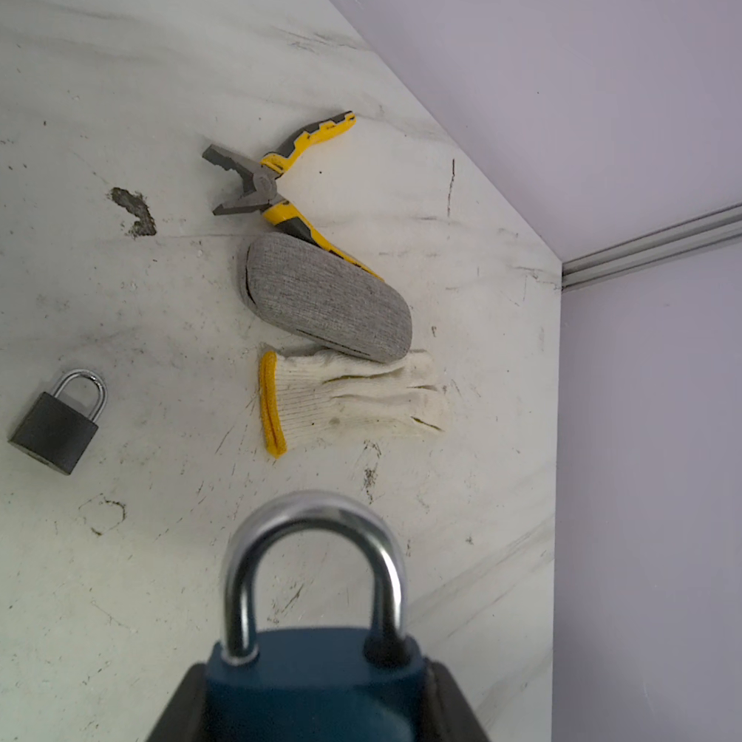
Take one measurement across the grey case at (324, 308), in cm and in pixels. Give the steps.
True span ≈ 6.1 cm
Endpoints: (312, 339), (344, 260)
Apparent span = sqrt((344 - 312)^2 + (339 - 260)^2) = 85 px
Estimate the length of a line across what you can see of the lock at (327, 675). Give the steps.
True span ≈ 3.6 cm
Endpoints: (206, 675), (423, 675)
Apparent span = 423 - 206 = 217 px
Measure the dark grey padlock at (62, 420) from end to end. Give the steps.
True span ≈ 5.4 cm
Endpoints: (37, 459), (95, 373)
Apparent span = sqrt((95 - 37)^2 + (459 - 373)^2) = 104 px
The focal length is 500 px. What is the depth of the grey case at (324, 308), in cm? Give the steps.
Distance = focal length * true span / apparent span = 500 * 6.1 / 85 = 35.9 cm
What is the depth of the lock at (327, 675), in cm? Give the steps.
Distance = focal length * true span / apparent span = 500 * 3.6 / 217 = 8.3 cm
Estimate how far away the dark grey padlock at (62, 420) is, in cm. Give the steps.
Distance = focal length * true span / apparent span = 500 * 5.4 / 104 = 26.0 cm
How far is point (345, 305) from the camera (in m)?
0.36
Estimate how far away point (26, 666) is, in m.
0.24
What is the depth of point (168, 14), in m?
0.33
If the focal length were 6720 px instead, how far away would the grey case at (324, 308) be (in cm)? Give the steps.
Distance = focal length * true span / apparent span = 6720 * 6.1 / 85 = 482.3 cm
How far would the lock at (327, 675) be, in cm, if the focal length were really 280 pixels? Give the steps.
Distance = focal length * true span / apparent span = 280 * 3.6 / 217 = 4.6 cm
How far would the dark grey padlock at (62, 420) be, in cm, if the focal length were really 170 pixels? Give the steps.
Distance = focal length * true span / apparent span = 170 * 5.4 / 104 = 8.8 cm
